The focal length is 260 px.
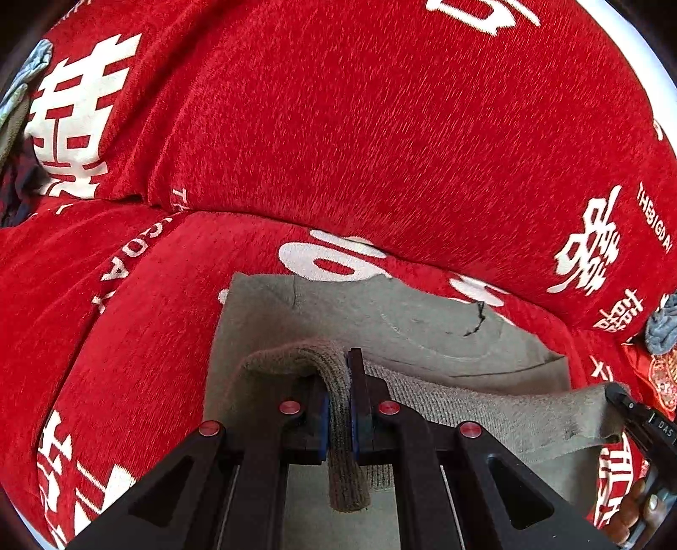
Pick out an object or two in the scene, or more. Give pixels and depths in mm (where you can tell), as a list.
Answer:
- grey cloth (662, 326)
- grey knit garment (423, 334): 263 mm
- red cushion (656, 377)
- red sofa cover (381, 127): 201 mm

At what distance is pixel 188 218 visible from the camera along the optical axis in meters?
0.303

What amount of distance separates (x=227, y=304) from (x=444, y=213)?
8.95 inches

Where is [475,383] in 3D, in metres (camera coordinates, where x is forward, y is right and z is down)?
(0.241, 0.143, 0.100)

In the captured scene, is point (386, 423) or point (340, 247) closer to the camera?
point (386, 423)

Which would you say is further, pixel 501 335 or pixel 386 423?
pixel 501 335

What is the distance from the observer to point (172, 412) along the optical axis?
15.8 centimetres

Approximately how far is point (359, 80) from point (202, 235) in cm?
24.4

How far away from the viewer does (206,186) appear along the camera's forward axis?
0.879 ft

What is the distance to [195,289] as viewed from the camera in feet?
0.766

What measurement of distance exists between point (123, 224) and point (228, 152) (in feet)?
0.612

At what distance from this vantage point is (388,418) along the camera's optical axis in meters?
0.075

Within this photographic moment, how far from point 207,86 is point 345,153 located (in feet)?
0.570

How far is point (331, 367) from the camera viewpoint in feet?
0.327

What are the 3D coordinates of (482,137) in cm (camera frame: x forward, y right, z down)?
(19.3, 13.5, -14.5)

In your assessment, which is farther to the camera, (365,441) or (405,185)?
(405,185)

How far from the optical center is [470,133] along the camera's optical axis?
0.633 ft

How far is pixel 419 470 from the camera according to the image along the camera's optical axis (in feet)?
0.176
